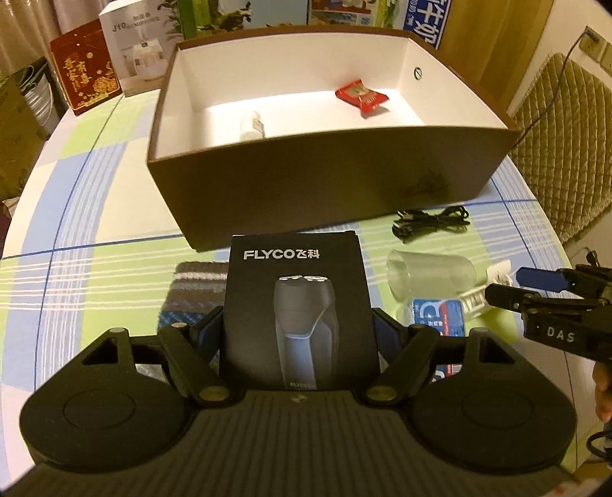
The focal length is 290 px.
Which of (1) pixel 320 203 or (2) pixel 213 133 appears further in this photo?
(2) pixel 213 133

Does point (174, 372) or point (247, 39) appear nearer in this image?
point (174, 372)

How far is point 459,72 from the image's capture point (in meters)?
0.271

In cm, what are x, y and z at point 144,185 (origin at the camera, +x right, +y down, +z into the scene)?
(-18.7, -7.2, 29.3)

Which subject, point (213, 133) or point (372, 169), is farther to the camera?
point (213, 133)

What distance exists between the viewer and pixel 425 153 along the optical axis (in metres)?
0.204

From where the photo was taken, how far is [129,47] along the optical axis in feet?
1.042

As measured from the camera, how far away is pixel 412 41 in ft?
1.047

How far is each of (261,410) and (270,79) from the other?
1.334 feet

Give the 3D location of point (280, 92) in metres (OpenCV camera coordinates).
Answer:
(-0.034, -0.227, 0.378)

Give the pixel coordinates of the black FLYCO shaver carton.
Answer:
(300, 306)

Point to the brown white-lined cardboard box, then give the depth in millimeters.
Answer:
[329,168], 202 millimeters

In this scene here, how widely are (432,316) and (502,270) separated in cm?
9.2

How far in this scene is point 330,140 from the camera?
178 millimetres

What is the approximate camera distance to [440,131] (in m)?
0.183

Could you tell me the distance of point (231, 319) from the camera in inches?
4.71

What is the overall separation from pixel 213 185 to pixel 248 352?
0.128 m

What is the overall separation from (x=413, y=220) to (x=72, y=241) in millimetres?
375

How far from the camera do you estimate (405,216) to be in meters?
0.265
